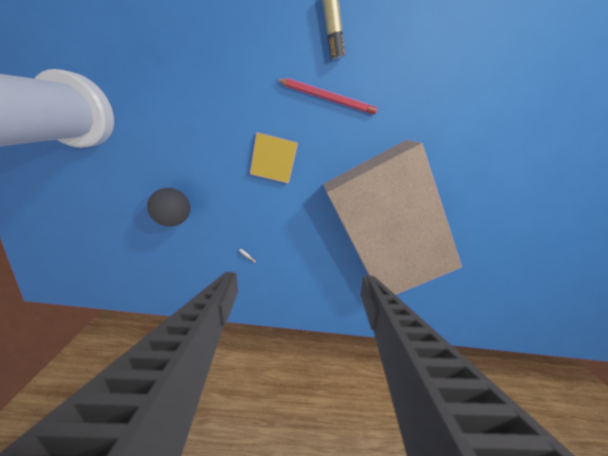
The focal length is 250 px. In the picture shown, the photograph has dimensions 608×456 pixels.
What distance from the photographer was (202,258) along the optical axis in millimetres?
436

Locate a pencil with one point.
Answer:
(328, 96)

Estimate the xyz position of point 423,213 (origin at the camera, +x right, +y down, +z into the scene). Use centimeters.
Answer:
(16.6, -2.0, 35.8)

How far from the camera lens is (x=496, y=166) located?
1.272 feet

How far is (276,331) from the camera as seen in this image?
2.395 ft

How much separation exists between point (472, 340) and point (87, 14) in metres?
0.813

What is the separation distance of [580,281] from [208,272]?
0.686 m

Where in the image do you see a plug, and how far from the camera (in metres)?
(246, 254), 0.426 metres

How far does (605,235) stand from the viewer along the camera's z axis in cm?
44.0

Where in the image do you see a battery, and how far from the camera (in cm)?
[333, 23], 29.8 cm

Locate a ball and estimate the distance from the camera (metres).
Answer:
(168, 207), 0.343 metres

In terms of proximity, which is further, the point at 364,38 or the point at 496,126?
the point at 496,126

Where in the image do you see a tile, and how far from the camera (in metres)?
(273, 157), 0.364 metres

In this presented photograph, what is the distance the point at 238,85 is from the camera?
335 millimetres

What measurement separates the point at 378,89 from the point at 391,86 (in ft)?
0.053

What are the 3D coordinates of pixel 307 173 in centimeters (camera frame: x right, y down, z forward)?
(0.5, -8.1, 38.4)

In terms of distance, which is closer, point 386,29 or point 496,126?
point 386,29

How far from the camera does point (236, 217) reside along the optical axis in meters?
0.408

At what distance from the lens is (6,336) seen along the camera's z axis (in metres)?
1.533

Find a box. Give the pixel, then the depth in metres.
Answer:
[396, 217], 0.359 metres

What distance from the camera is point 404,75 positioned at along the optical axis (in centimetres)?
33.7

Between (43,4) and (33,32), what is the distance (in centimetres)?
3.5
